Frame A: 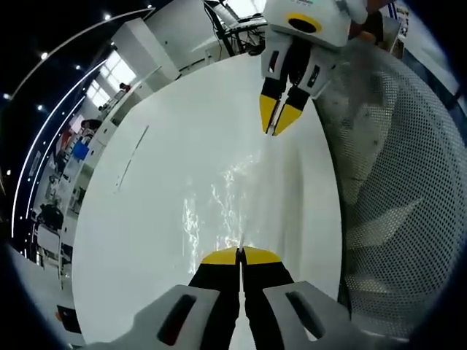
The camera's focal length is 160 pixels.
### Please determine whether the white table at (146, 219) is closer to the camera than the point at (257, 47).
Yes.

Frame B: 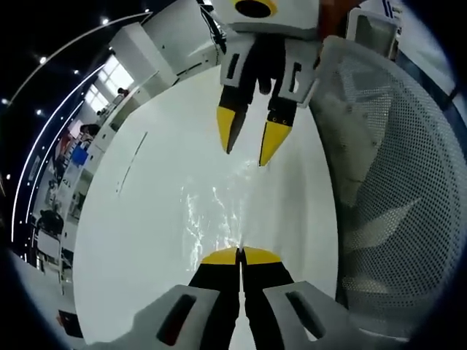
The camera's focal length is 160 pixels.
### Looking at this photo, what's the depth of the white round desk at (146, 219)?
11.8 inches.

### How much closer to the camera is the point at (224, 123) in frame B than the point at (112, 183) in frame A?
11.9 inches.

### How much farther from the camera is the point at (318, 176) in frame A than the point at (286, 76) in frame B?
3.9 inches.

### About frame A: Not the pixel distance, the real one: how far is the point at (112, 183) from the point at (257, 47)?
32.7 inches.

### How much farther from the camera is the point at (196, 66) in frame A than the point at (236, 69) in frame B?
133.4 inches.

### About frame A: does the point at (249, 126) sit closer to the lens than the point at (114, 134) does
Yes.

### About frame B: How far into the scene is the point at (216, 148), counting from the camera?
12.6 inches.

